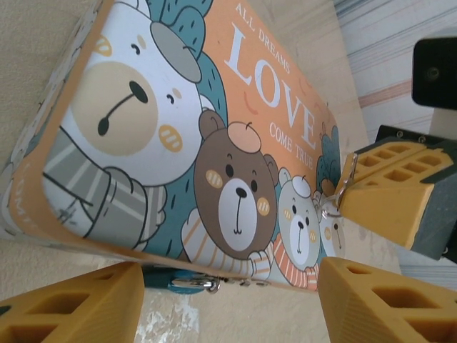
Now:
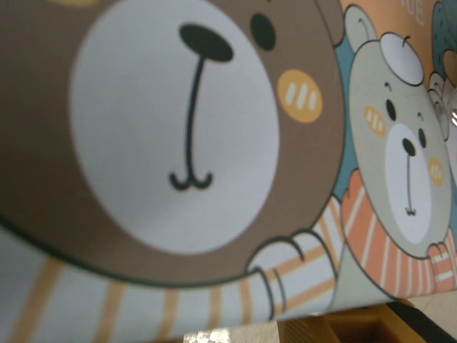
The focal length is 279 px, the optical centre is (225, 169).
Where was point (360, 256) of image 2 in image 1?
[278, 263]
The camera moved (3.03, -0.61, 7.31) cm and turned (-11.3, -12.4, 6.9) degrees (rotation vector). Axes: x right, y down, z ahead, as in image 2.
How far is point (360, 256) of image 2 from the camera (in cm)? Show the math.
Match in image 1: (278, 263)
Lens distortion: small
Corrected for the turn = (278, 263) rotated by (11.3, 12.4, -6.9) degrees = (349, 198)
Shift in y = 198 - 256 = -58 px
Pixels from centre = 198 - 169 = 29 px
Depth = (focal length × move down - pixels from centre × move ahead) / shift = (279 × (-0.61) - 29 × 7.31) / (-58) = (-170.19 - 211.99) / (-58) = -382.18 / (-58) = 6.6 cm
